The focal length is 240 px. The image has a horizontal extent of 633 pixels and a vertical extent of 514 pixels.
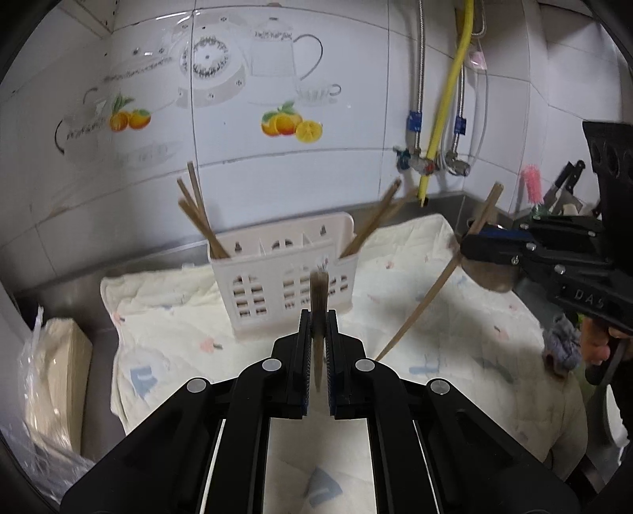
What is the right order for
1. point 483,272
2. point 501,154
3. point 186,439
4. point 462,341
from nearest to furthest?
point 186,439 → point 462,341 → point 483,272 → point 501,154

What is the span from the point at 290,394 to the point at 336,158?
39.0 cm

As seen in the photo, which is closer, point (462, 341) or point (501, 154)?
point (462, 341)

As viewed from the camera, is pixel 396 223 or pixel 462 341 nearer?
pixel 462 341

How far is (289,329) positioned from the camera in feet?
1.130

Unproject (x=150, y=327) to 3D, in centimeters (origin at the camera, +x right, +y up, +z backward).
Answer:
(-26.6, -11.4, -30.5)

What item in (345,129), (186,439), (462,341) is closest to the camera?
(186,439)

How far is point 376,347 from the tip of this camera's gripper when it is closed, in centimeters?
22.9

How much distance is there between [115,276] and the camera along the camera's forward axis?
279mm

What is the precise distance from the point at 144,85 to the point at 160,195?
168 mm

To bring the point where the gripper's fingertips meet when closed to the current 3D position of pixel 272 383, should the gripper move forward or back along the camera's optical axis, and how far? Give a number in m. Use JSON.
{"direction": "back", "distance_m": 0.056}

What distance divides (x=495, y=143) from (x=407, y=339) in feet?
1.730

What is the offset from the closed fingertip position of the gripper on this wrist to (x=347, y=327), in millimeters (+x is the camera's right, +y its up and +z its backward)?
(42, -73, -222)

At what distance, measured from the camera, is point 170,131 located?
25.6cm

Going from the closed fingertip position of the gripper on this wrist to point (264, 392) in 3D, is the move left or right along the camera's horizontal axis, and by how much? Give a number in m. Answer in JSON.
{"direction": "left", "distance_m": 0.017}

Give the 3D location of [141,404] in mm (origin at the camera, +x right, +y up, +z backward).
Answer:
(-232, -194, -208)

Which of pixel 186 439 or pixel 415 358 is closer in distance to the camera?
pixel 186 439

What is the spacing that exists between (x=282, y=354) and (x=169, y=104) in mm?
337

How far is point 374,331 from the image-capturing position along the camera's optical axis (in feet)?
1.141

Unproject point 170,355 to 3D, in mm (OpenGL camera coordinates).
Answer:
(-213, -143, -282)

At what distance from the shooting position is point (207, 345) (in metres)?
0.310

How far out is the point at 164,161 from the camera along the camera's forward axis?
27.4cm

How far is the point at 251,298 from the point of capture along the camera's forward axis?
292 millimetres

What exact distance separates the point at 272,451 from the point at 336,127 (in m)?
0.463

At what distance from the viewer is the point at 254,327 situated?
32.2 cm

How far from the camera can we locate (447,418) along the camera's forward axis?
5.0cm

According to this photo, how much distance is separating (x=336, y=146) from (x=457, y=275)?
35.8cm
